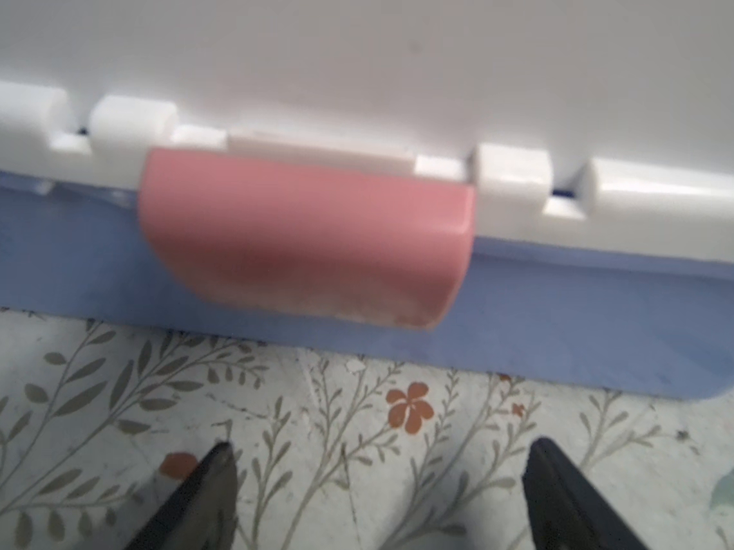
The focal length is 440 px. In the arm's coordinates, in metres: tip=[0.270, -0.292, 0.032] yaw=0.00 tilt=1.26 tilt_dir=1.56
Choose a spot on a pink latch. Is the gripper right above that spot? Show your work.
Pink latch: pixel (306, 238)
Where the gripper would land: (374, 500)
Error right in the image: about -0.013 m
Error up in the image: about 0.010 m
Image right, in the arm's axes = (cos(yaw), sin(yaw)) = (cos(0.00), sin(0.00)) = (1.000, 0.000)
Image up, in the arm's axes = (-sin(yaw), cos(yaw)) = (0.000, 1.000)
Move = error right * image right + error up * image up = -0.013 * (1.000, 0.000) + 0.010 * (0.000, 1.000) = (-0.013, 0.010) m
Goal = tip + move = (0.270, -0.292) + (-0.013, 0.010) = (0.257, -0.282) m
Distance to move = sqrt((-0.013)^2 + 0.010^2) = 0.016 m
Lined up (within 0.02 m)? 0.016 < 0.02, so yes
